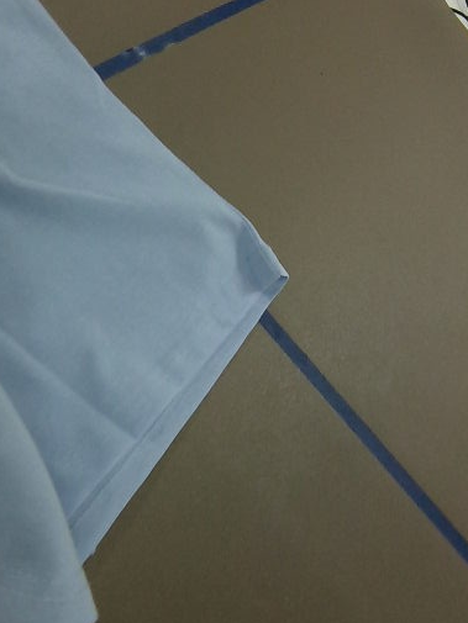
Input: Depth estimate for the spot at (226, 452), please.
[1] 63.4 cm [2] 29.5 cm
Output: [2] 29.5 cm
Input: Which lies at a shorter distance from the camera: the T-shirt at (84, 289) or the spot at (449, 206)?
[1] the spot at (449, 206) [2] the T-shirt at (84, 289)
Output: [2] the T-shirt at (84, 289)
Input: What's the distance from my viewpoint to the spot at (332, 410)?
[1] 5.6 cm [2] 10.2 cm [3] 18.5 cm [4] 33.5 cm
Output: [4] 33.5 cm
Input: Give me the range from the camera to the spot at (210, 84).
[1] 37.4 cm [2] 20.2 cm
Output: [1] 37.4 cm
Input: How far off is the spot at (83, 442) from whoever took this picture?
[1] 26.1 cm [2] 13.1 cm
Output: [1] 26.1 cm
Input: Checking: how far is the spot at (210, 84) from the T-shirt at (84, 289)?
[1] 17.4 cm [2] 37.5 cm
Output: [1] 17.4 cm
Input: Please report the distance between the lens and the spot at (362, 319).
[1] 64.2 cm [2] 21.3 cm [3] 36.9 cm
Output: [3] 36.9 cm
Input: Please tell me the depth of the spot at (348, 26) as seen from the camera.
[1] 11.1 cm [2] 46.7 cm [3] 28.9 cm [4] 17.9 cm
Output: [2] 46.7 cm
